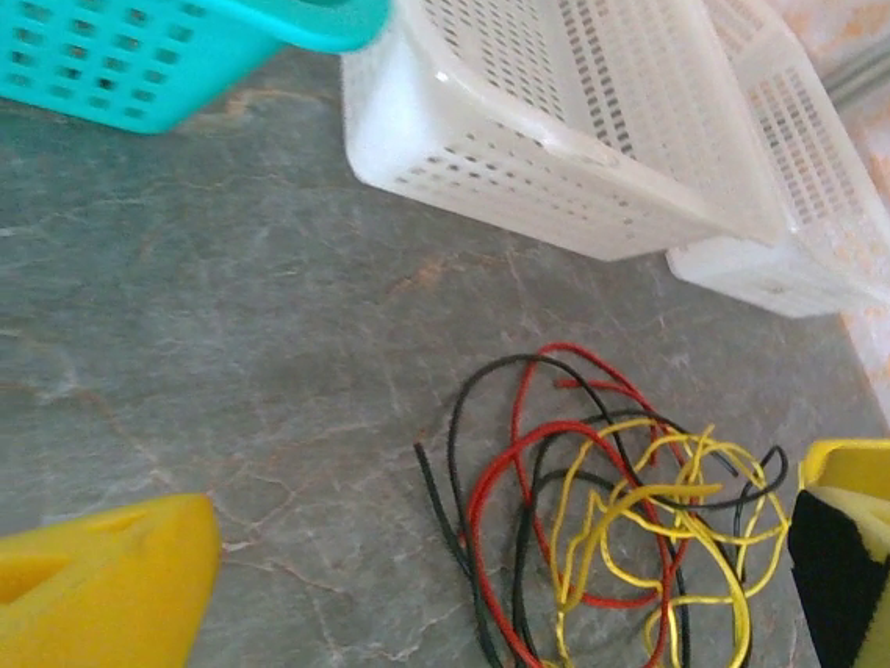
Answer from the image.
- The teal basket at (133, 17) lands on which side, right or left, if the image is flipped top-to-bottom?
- left
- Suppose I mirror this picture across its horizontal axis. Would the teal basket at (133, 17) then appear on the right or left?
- left
